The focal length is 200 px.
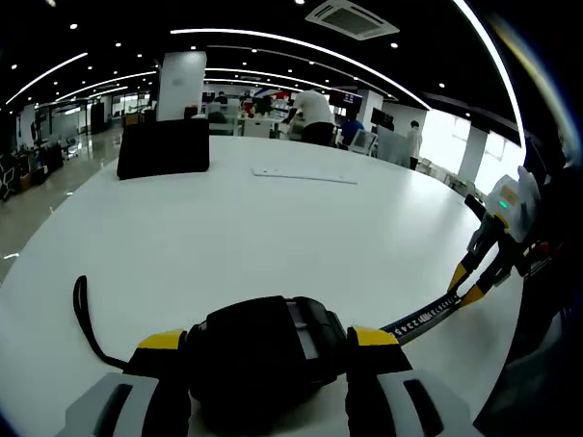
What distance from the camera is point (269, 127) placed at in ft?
9.960

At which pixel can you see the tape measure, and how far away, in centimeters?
(270, 366), 6.2 centimeters

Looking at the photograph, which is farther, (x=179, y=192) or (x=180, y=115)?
(x=180, y=115)

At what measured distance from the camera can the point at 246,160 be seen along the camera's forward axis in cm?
55.6

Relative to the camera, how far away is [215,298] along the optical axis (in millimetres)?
166

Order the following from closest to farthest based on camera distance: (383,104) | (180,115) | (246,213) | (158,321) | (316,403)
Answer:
(316,403)
(158,321)
(246,213)
(180,115)
(383,104)

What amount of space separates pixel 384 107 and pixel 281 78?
11.386 ft

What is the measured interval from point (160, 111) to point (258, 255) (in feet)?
17.377

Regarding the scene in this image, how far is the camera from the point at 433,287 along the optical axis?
0.233 m

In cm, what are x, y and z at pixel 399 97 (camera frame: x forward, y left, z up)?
(477.7, -330.7, 367.5)

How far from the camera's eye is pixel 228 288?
0.592 ft

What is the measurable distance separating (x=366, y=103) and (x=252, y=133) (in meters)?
4.198

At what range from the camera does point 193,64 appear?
3.460 m

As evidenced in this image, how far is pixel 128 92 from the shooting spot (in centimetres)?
357.8

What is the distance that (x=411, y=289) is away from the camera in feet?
0.739

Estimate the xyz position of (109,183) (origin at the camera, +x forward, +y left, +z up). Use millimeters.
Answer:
(312, 393, 86)

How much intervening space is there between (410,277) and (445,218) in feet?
1.498

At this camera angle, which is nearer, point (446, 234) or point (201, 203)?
point (201, 203)
